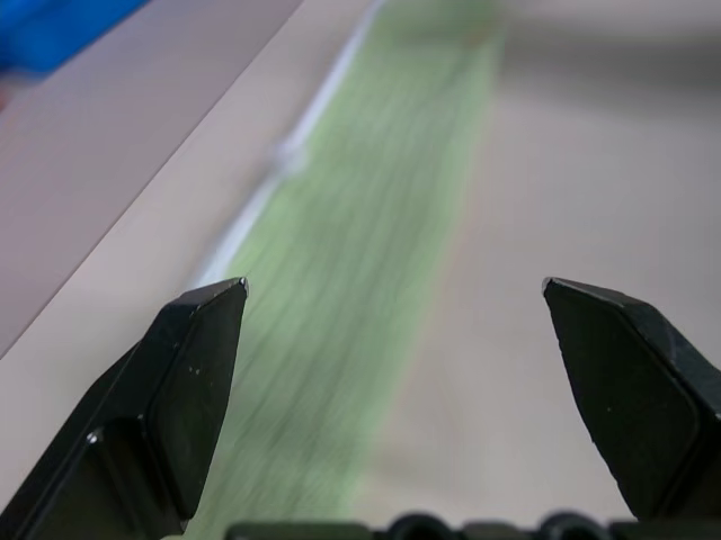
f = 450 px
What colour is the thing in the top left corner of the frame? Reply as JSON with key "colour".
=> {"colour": "blue"}
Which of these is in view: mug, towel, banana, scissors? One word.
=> towel
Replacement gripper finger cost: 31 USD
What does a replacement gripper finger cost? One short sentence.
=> A replacement gripper finger costs 31 USD.
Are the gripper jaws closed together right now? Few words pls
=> No, they're apart
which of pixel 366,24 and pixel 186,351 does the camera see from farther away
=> It's pixel 366,24.
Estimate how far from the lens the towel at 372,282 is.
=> Maybe 21.9 cm.
